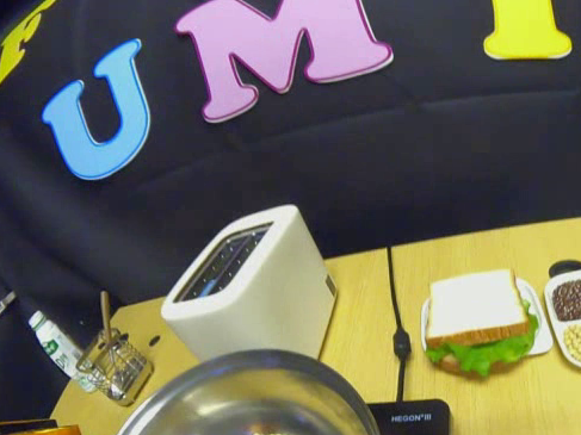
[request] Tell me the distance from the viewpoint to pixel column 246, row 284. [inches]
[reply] 15.1
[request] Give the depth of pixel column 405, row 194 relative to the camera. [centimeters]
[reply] 73.5
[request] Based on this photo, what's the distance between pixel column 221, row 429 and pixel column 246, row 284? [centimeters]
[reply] 16.1
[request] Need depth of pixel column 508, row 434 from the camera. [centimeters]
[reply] 23.8
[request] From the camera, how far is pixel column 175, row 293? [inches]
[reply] 17.4
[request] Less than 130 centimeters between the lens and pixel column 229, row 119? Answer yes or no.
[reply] Yes
